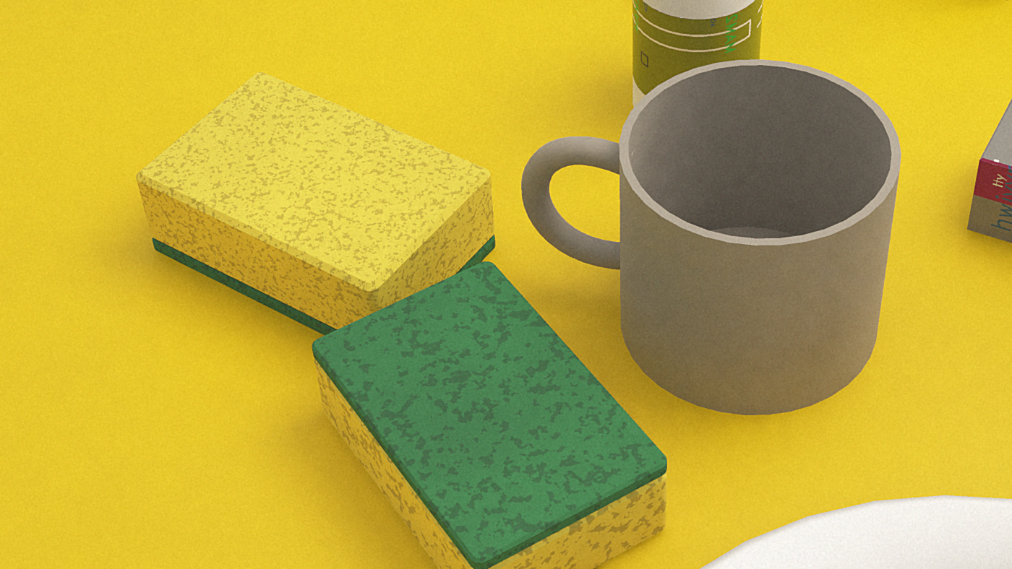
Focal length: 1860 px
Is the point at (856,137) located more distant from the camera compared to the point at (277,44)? No.
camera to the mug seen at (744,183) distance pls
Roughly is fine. In camera coordinates, the mug seen at (744,183) has a depth of 672mm.
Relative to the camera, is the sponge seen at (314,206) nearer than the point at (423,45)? Yes.
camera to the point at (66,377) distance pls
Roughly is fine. The point at (66,377) appears at a camera distance of 657mm.
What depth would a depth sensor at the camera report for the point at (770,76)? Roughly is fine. The point at (770,76) has a depth from the camera of 635mm.
